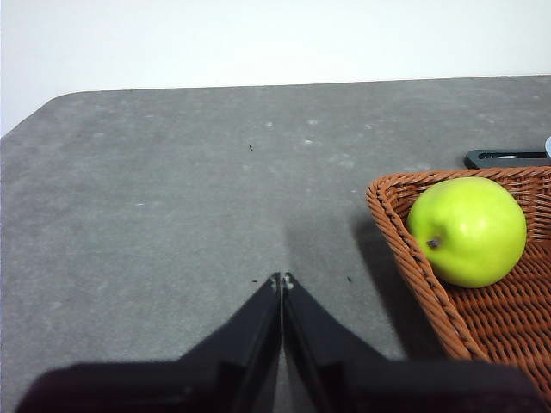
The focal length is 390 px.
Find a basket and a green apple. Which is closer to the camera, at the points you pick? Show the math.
Basket: at (448, 301), depth ~ 20.4 cm
Green apple: at (467, 231), depth ~ 23.4 cm
Compare the depths: 20.4 < 23.4
Closer: basket
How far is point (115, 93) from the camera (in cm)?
70.2
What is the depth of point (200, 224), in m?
0.36
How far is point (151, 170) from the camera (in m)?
0.45
